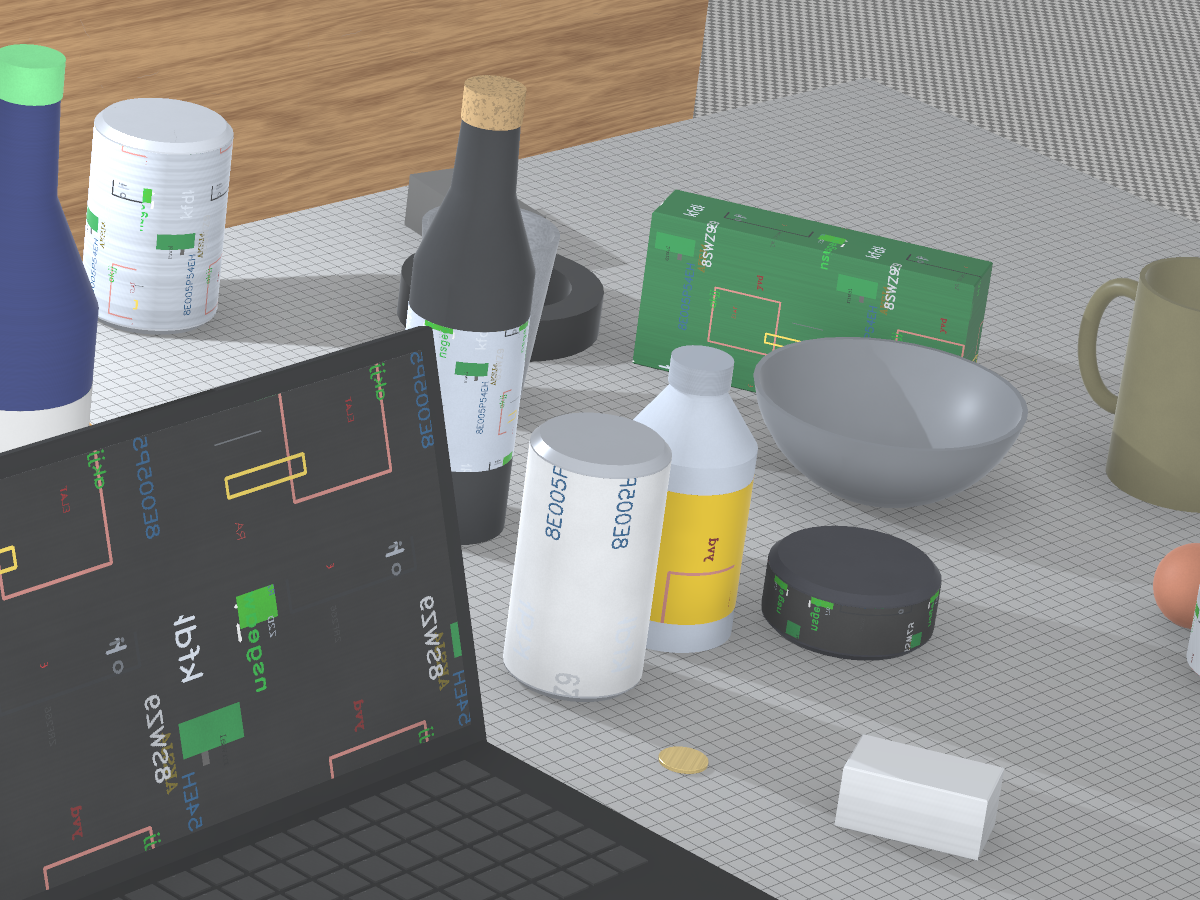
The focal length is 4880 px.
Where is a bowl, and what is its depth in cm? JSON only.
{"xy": [887, 418], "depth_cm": 258.3}
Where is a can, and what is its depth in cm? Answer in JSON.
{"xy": [586, 556], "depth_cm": 223.9}
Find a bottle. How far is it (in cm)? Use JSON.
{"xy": [700, 502], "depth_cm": 230.1}
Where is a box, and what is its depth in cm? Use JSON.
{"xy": [794, 286], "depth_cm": 260.2}
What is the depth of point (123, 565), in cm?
203.8
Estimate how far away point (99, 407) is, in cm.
251.3
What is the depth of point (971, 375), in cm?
257.2
